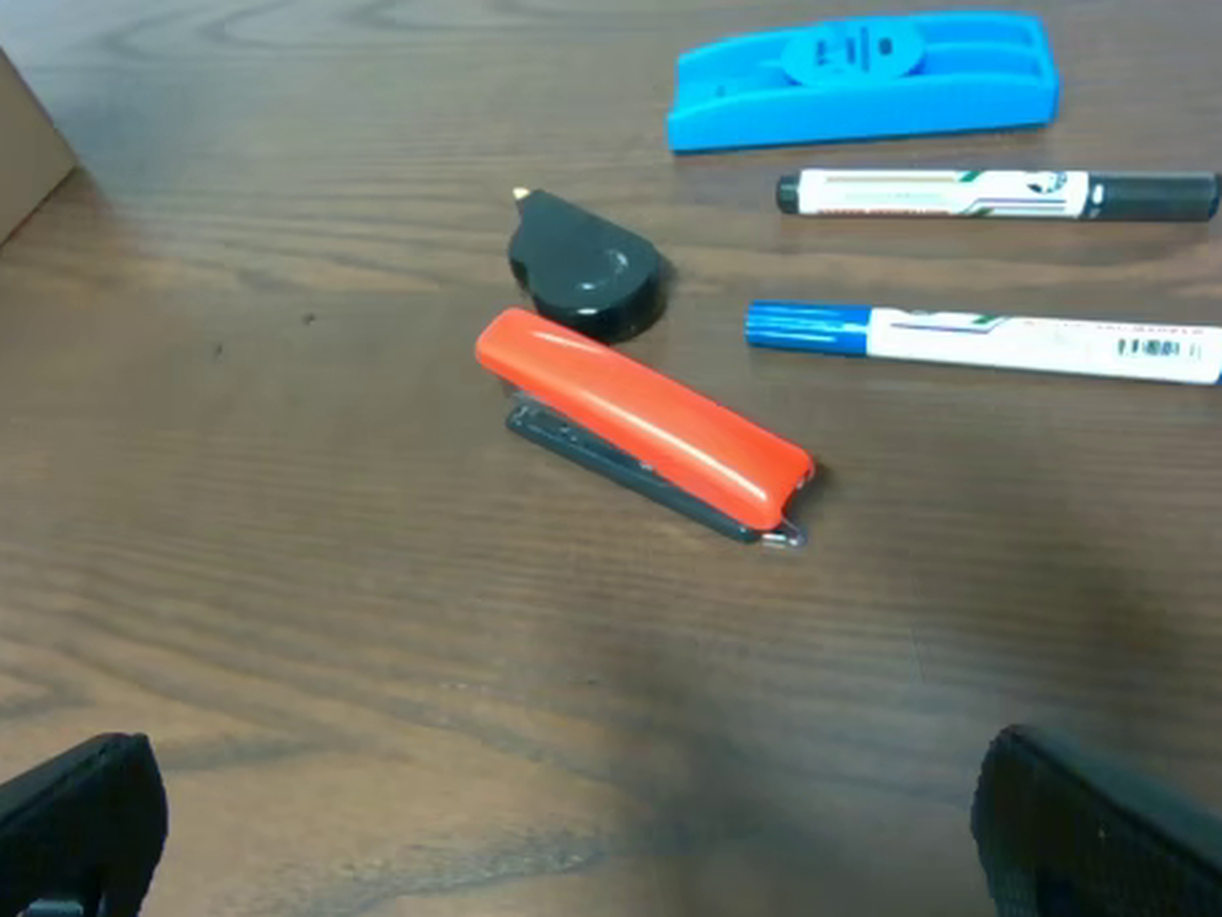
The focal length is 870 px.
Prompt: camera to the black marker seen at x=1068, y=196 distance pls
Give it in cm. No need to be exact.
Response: Roughly 28 centimeters.

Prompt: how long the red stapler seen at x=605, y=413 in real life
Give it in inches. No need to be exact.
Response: Roughly 4 inches at its longest.

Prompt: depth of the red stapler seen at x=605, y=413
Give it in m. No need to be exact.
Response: 0.24 meters from the camera.

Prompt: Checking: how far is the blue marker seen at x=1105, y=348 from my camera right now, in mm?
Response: 242 millimeters or so.

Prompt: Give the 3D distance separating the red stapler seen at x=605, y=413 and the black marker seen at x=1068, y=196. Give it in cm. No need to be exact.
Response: Estimated: 18 centimeters.

